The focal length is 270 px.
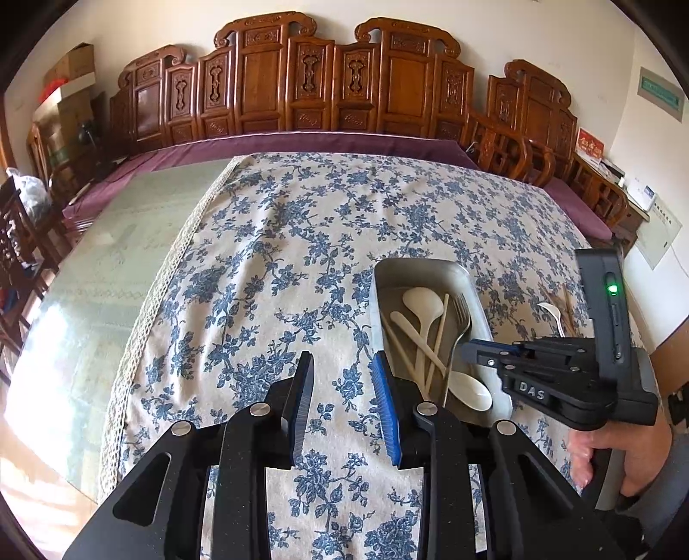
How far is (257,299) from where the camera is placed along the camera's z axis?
0.328m

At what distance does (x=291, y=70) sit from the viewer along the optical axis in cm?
91.2

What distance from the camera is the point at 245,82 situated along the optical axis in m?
0.930

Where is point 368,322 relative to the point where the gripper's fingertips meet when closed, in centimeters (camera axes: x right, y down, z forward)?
(2.9, 0.0, 18.5)

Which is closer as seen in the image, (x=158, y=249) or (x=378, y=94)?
(x=158, y=249)

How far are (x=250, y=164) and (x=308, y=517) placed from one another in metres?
0.687

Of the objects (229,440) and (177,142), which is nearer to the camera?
(229,440)

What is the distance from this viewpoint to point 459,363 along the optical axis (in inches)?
11.10

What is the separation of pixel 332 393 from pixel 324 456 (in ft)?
0.219

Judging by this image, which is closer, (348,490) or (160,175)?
(348,490)

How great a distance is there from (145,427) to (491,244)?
1.935 ft

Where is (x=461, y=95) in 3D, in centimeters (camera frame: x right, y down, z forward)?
(59.6, -99.8, 96.5)

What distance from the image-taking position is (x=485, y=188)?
58.5 cm

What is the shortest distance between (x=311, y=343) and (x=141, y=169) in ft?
4.207

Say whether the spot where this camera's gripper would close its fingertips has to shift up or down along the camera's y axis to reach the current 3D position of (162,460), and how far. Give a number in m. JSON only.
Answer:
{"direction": "down", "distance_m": 0.016}

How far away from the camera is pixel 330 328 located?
0.306 meters

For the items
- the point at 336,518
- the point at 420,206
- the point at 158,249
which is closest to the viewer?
the point at 336,518

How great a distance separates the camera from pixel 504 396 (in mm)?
211

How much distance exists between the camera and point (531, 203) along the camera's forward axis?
58.1cm

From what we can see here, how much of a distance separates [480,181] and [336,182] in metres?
0.410

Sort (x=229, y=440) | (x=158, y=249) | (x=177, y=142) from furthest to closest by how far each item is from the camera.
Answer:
(x=177, y=142)
(x=158, y=249)
(x=229, y=440)

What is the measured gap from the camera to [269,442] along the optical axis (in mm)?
73

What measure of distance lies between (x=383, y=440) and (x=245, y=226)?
1.242ft

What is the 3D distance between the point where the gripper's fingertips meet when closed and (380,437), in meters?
0.150

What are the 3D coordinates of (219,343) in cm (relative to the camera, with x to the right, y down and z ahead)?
(-14.6, 5.9, 28.3)

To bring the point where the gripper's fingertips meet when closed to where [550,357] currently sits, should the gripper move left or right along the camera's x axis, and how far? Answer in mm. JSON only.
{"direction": "right", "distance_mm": 173}

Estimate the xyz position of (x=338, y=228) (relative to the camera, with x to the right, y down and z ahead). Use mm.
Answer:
(-9, -105, 421)
